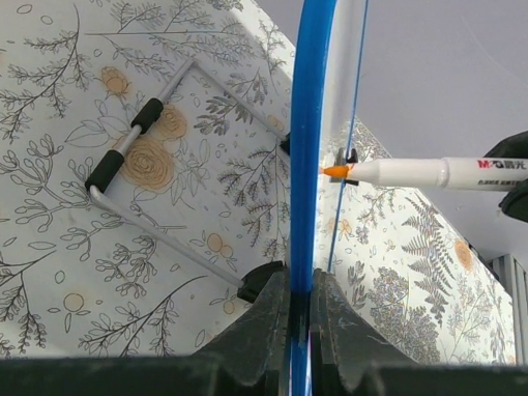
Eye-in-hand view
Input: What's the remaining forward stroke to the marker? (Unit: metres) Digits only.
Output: 0.013
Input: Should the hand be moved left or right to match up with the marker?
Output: right
